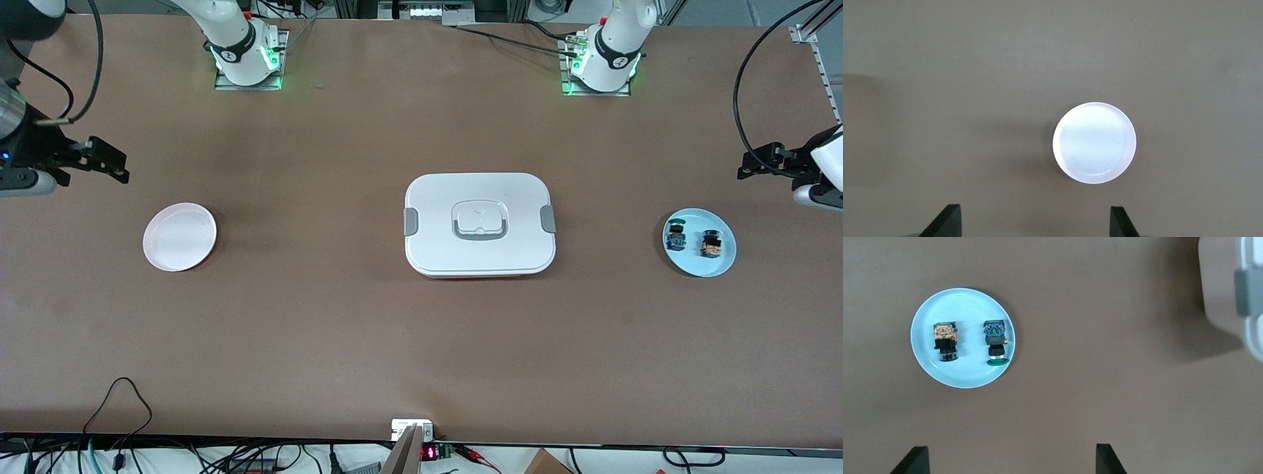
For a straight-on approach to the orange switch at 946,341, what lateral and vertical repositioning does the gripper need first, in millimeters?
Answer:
139 mm to the left; 37 mm up
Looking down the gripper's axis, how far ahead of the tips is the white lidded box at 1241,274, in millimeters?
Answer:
212 mm
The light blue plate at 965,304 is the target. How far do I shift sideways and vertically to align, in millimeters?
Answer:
109 mm to the left; 101 mm up
